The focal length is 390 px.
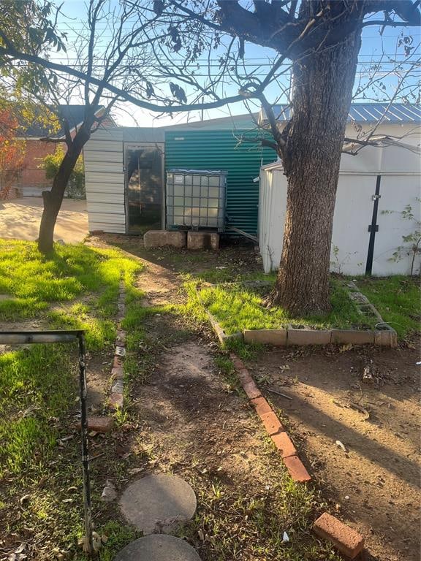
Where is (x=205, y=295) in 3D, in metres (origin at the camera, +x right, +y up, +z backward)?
(-0.08, -0.22, -5.78)

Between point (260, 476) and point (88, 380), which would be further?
point (88, 380)

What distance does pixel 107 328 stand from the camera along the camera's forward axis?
4781 mm

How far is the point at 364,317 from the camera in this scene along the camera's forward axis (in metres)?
4.77

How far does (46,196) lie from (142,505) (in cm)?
737

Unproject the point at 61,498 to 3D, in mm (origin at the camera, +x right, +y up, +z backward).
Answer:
(-890, -1305, -2311)

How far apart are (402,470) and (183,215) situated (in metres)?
8.08

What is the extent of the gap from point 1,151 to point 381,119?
502 inches

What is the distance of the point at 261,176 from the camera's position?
32.0 ft

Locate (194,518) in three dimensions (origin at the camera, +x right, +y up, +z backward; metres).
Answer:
(-0.09, -1.37, -2.22)

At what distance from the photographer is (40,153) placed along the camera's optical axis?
25828 millimetres

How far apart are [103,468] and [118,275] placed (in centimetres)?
487

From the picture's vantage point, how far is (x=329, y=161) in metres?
4.43

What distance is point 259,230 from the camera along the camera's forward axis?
32.1 ft

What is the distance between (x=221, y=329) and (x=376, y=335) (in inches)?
69.5

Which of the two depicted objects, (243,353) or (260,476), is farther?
(243,353)

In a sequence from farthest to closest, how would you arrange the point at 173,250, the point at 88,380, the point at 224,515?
the point at 173,250 → the point at 88,380 → the point at 224,515

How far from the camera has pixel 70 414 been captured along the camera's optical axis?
3.12 m

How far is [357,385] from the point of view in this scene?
3715 mm

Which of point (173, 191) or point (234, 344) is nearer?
point (234, 344)

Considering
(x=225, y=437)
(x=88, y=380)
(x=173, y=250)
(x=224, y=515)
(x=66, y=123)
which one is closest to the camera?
(x=224, y=515)

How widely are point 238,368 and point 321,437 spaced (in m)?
1.14

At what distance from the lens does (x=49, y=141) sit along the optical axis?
29.1 feet
